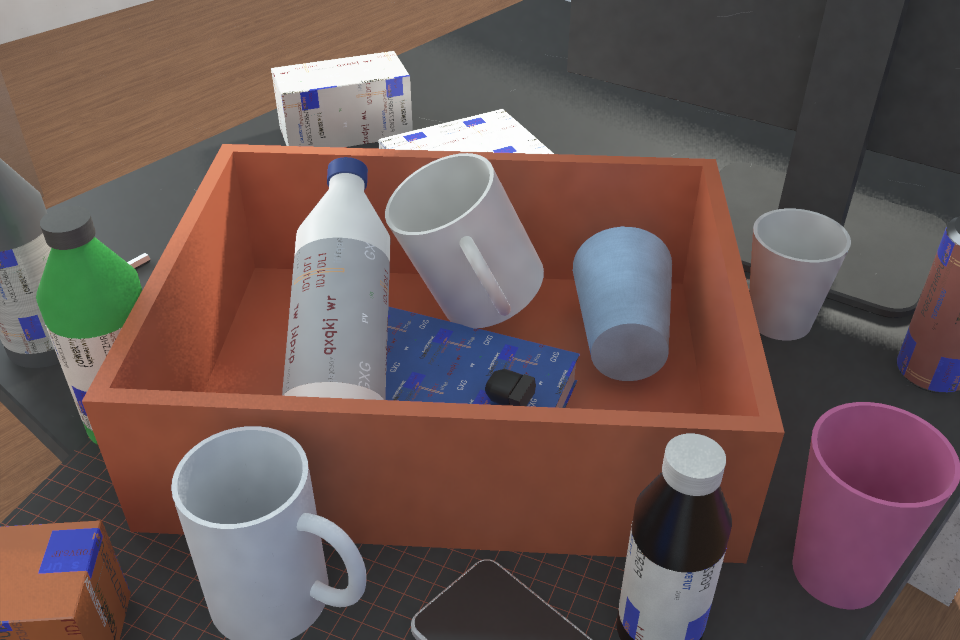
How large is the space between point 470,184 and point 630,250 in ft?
0.44

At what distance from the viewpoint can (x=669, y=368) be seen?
2.436ft

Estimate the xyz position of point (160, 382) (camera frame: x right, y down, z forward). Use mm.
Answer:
(-214, 42, 636)

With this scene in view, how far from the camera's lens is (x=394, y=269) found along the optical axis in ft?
2.74

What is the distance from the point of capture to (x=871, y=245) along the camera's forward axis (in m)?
0.86

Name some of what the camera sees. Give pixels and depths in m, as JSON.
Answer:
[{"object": "bottle", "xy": [339, 294], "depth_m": 0.630}, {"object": "monitor", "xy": [814, 91], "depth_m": 0.776}]

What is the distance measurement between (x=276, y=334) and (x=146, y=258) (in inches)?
6.61

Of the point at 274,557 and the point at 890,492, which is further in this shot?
the point at 890,492

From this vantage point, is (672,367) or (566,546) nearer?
(566,546)

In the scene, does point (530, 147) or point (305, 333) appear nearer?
point (305, 333)

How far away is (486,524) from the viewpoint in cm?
59.8

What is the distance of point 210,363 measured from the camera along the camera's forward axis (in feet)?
2.41

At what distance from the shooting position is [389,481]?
0.58 metres

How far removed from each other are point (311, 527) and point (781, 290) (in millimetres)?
417

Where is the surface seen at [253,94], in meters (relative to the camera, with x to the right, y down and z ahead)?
(-0.633, -0.631, 2.661)

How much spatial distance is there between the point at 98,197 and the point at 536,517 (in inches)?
23.41

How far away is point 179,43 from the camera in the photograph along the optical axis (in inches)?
115.23

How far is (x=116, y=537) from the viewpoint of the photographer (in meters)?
0.62
